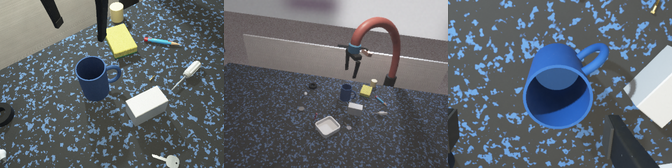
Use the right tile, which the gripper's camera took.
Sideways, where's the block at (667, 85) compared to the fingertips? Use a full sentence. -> To be in line with the block at (667, 85), the fingertips should slide 15.1 centimetres to the right.
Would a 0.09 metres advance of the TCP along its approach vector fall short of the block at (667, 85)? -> Yes
